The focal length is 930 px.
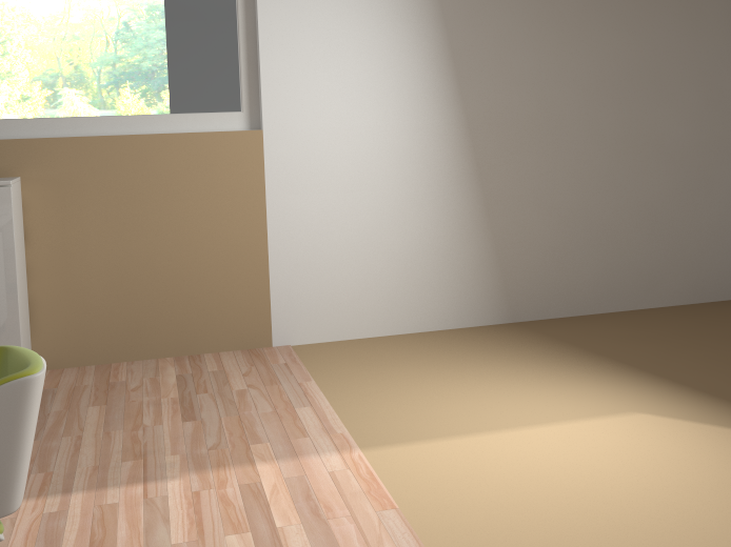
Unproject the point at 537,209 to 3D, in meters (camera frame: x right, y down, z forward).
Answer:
(1.12, -0.41, 5.95)

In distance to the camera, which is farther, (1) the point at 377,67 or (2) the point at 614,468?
(1) the point at 377,67

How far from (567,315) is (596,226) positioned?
2.03 ft

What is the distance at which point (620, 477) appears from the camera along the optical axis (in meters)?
3.49

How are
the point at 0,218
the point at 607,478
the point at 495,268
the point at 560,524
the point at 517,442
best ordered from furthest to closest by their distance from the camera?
the point at 495,268
the point at 0,218
the point at 517,442
the point at 607,478
the point at 560,524

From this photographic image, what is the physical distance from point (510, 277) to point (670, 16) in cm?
206

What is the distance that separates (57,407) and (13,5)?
7.30 feet

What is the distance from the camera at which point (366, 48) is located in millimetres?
5523

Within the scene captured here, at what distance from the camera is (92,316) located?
542cm

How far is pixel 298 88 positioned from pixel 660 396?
8.80ft

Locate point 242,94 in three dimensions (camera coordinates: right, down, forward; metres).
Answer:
(-0.73, -1.07, 5.49)

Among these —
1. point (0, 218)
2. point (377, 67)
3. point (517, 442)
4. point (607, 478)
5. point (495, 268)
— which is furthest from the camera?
point (495, 268)

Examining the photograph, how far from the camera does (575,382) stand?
469 centimetres

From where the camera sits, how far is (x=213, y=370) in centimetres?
522

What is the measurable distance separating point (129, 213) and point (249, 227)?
0.68 meters

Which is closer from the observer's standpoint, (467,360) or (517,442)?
(517,442)

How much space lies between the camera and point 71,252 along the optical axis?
5.34m

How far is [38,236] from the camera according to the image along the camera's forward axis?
5.28 meters

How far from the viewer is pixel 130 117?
5368 mm

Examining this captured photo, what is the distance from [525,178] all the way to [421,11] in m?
1.26

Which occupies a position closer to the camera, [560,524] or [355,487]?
[560,524]

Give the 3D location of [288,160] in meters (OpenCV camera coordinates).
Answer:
(-0.46, -0.68, 5.53)

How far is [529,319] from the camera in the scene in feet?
19.9
